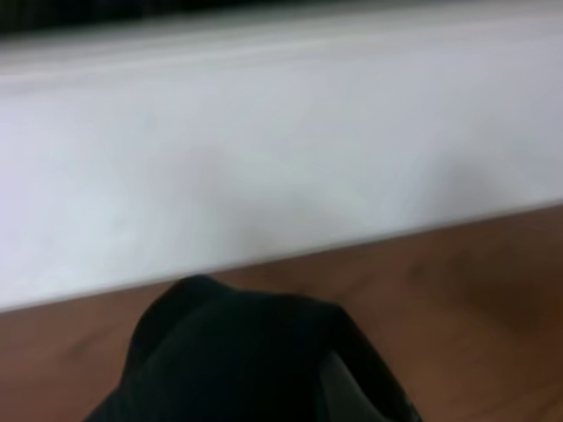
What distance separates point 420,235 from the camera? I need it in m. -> By my estimate, point 420,235 is 0.664 metres from the camera.
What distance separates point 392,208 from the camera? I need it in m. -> By my estimate, point 392,208 is 0.629 metres from the camera.
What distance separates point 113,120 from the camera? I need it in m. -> By my estimate, point 113,120 is 0.426 metres from the camera.
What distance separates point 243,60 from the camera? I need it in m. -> By my estimate, point 243,60 is 0.403 metres from the camera.
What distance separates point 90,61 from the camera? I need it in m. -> By my estimate, point 90,61 is 0.380 metres from the camera.
